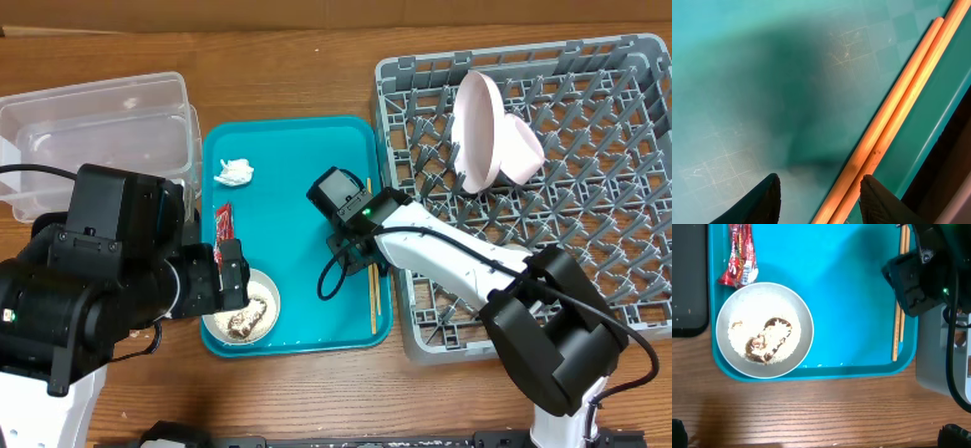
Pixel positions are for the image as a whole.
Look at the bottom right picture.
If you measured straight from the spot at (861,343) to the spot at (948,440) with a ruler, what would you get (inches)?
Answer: ~12.5 inches
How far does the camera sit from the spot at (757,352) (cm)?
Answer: Depth: 34.1 centimeters.
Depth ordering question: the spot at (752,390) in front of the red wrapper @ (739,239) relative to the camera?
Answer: no
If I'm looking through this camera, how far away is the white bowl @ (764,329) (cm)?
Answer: 34.5 centimeters.
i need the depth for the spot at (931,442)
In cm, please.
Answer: Roughly 45.5 centimeters from the viewpoint.
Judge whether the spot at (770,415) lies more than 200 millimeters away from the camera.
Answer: yes
